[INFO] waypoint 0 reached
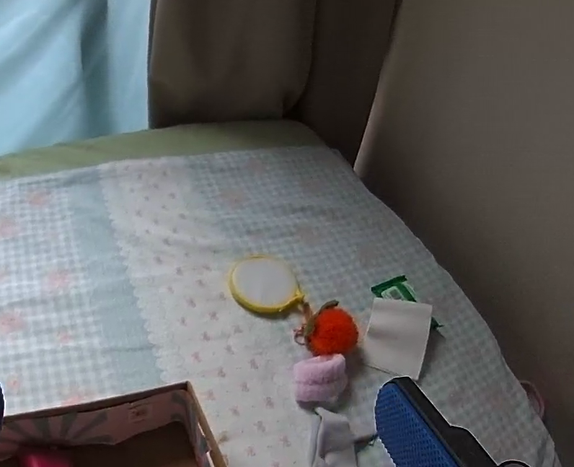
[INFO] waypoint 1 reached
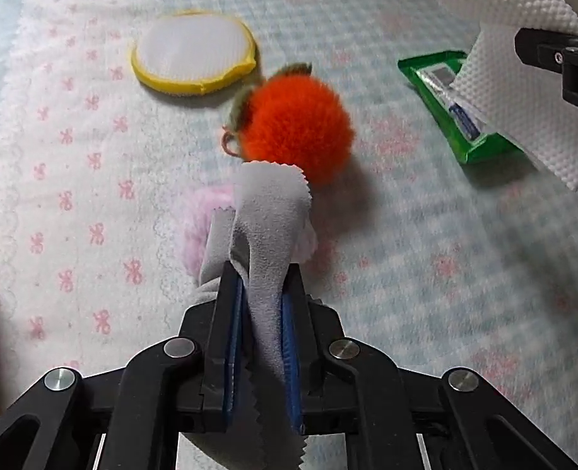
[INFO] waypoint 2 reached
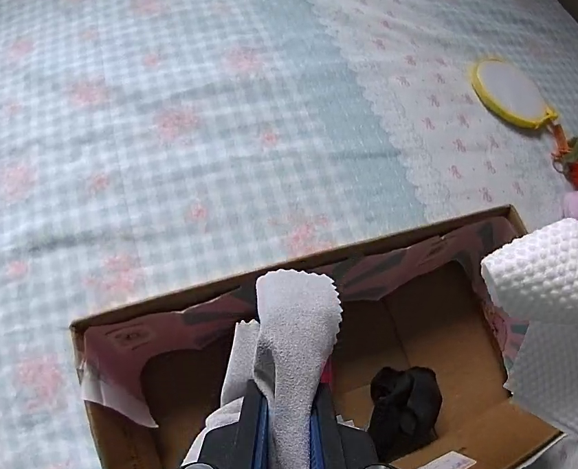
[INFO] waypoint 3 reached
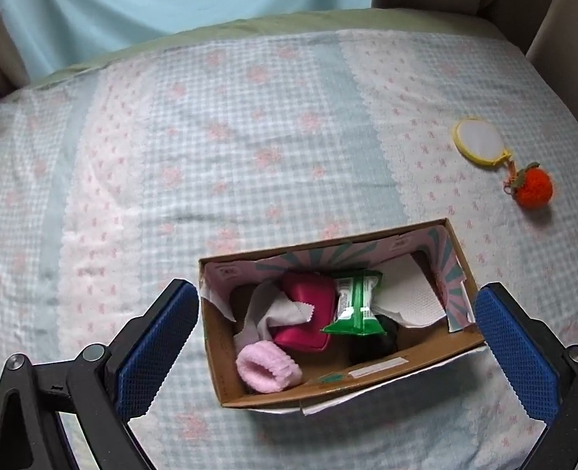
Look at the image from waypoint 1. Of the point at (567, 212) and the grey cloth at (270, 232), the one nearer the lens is the grey cloth at (270, 232).
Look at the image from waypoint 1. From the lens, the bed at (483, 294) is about 0.23 meters away.
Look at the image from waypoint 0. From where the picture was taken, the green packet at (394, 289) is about 0.72 meters away.
